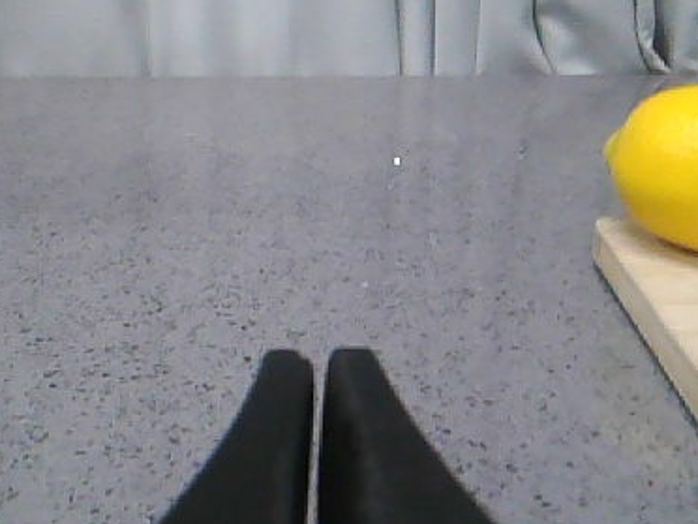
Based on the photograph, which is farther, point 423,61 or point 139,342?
point 423,61

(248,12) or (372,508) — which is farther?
(248,12)

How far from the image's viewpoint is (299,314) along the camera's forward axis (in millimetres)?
363

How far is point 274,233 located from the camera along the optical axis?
433 millimetres

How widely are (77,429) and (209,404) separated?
0.041 metres

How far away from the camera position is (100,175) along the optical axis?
50.2cm

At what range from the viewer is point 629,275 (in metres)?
0.355

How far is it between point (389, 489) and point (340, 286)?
0.303m

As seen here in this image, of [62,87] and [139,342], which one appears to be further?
[62,87]

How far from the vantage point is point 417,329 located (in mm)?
353

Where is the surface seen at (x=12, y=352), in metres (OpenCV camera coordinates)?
(-0.121, 0.032, 0.336)

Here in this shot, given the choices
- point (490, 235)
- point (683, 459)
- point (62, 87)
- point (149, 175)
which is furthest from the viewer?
point (62, 87)

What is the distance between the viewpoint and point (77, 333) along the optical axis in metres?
0.348

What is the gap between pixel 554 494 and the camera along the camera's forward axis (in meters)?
0.271

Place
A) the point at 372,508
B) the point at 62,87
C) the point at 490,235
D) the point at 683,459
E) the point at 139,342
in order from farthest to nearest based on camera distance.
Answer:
the point at 62,87 → the point at 490,235 → the point at 139,342 → the point at 683,459 → the point at 372,508

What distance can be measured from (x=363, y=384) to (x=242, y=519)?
0.028 metres

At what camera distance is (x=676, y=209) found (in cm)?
34.7

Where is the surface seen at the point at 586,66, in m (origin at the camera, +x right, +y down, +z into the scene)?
(0.185, -0.152, 0.717)

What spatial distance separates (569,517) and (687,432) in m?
0.059

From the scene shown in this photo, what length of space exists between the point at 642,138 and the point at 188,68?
17.23 inches

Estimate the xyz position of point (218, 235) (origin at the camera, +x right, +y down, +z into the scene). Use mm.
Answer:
(-61, -12, 430)

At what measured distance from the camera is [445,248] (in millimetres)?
419

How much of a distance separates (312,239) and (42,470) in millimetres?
180
